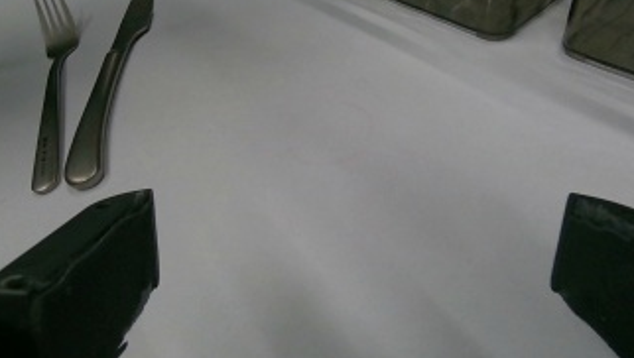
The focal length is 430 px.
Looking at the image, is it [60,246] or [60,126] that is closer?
[60,246]

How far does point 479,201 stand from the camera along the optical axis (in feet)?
0.504

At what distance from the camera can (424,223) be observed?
0.501 ft

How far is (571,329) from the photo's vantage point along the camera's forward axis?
12.1cm

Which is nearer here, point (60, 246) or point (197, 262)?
point (60, 246)

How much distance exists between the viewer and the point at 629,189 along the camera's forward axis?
14.5 centimetres

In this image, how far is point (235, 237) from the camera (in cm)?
16.5

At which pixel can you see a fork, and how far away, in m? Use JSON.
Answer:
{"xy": [48, 115], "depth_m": 0.241}

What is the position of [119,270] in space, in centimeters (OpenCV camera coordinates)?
(-3.4, 1.6, 7.3)

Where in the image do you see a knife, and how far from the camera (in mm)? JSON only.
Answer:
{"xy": [105, 99], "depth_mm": 238}

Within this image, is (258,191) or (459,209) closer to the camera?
(459,209)

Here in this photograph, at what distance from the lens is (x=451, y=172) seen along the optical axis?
0.164m

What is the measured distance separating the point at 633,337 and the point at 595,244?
0.015 metres

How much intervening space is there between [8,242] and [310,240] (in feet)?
0.451

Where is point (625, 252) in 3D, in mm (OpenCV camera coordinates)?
(49, 12, 69)

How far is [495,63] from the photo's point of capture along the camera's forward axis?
0.198 metres

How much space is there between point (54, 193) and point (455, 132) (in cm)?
18.6

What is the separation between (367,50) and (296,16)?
0.202 ft

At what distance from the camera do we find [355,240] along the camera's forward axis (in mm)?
154
